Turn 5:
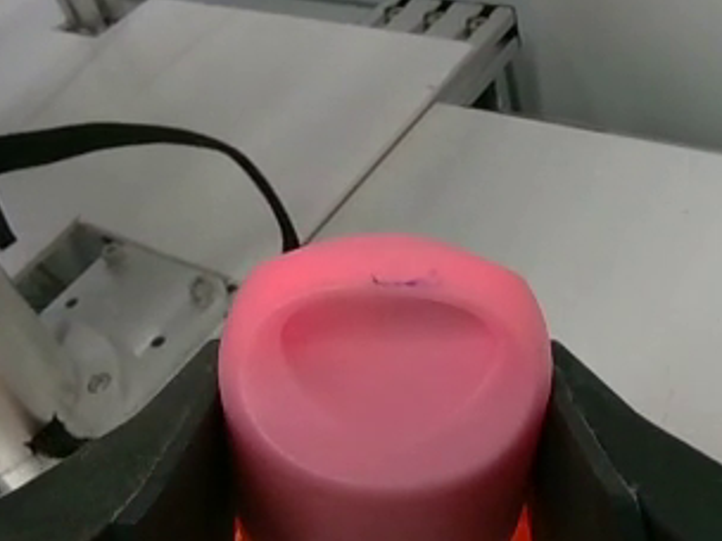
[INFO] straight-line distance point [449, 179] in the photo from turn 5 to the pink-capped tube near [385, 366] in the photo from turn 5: 338 mm.
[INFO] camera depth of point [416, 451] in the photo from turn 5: 108 mm.
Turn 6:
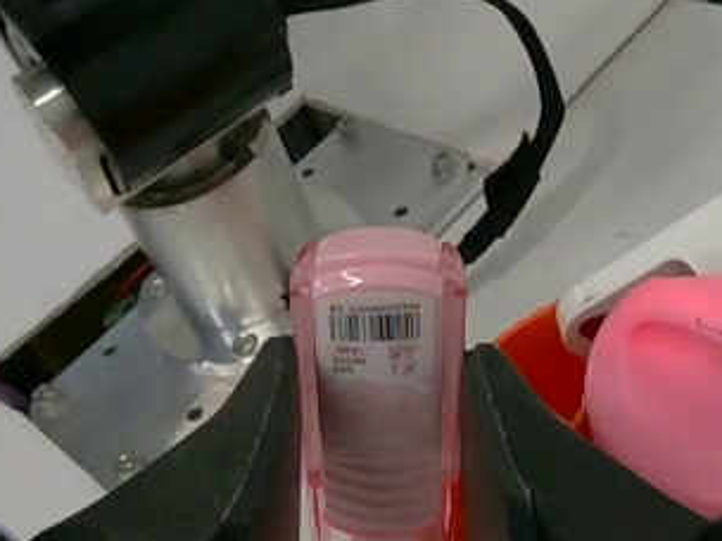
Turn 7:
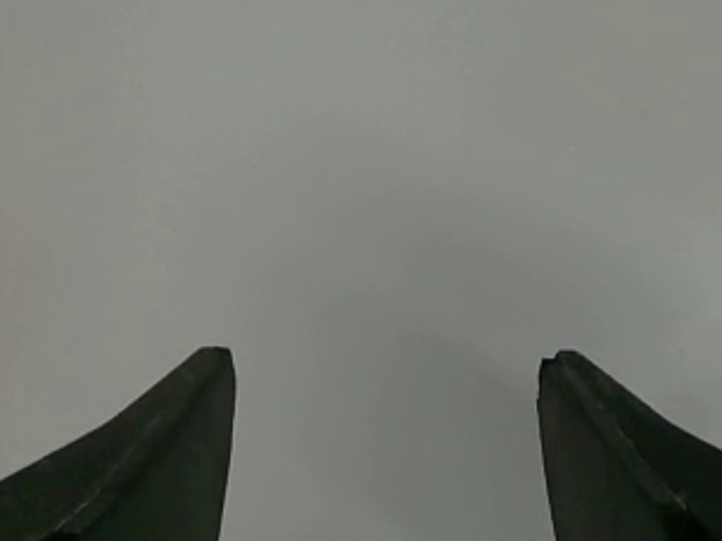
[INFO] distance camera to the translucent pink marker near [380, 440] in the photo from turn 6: 140 mm.
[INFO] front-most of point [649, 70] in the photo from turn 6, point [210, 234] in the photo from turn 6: Point [210, 234] in the photo from turn 6.
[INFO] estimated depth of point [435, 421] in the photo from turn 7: 383 mm.
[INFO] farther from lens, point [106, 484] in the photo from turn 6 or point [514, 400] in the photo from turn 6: Point [106, 484] in the photo from turn 6.
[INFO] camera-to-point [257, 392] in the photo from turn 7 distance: 415 mm.
